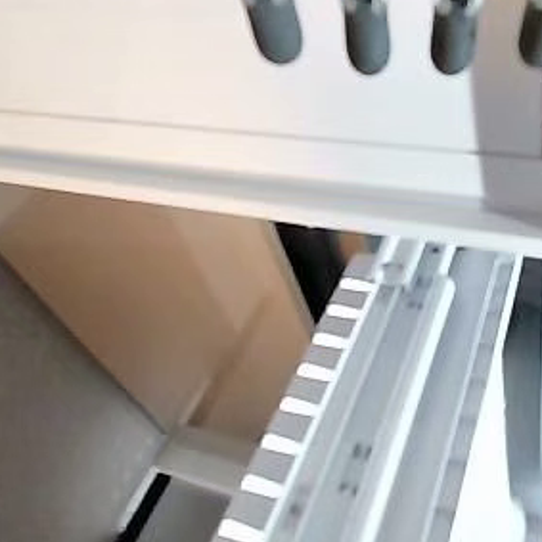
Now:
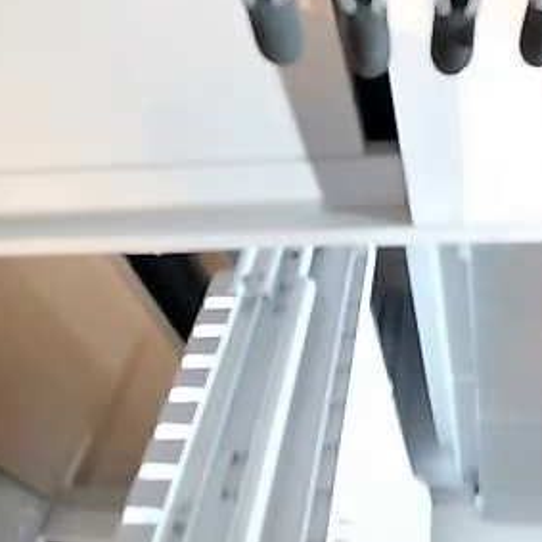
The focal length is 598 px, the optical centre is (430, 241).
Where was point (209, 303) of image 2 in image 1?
[347, 284]
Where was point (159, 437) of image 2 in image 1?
[285, 409]
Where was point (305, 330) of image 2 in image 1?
[441, 331]
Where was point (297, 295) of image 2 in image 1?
[435, 293]
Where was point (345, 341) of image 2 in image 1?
[482, 352]
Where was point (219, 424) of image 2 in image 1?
[346, 411]
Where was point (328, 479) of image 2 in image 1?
[451, 498]
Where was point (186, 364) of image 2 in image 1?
[318, 341]
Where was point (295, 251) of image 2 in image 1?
[436, 247]
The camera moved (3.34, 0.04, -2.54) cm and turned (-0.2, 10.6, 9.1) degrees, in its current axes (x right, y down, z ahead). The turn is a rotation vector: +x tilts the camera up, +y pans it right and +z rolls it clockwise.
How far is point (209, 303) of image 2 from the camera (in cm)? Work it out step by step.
In image 1: (347, 284)
Lens distortion: small
Corrected for the turn = (347, 284) rotated by (0.2, -10.6, -9.1) degrees = (239, 306)
Shift in x = 239 − 209 = 30 px
Pixels from centre = 239 − 430 = -191 px
Depth = (focal length × move right − pixels from centre × move ahead) ÷ shift = (598 × 3.34 − (-191) × (-2.54)) ÷ 30 = (1997.32 − 485.14) ÷ 30 = 1512.18 ÷ 30 = 50.4 cm
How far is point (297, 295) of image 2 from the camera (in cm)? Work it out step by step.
In image 1: (435, 293)
Lens distortion: small
Corrected for the turn = (435, 293) rotated by (0.2, -10.6, -9.1) degrees = (332, 299)
Shift in x = 332 − 297 = 35 px
Pixels from centre = 332 − 430 = -98 px
Depth = (focal length × move right − pixels from centre × move ahead) ÷ shift = (598 × 3.34 − (-98) × (-2.54)) ÷ 35 = (1997.32 − 248.92) ÷ 35 = 1748.4 ÷ 35 = 50.0 cm
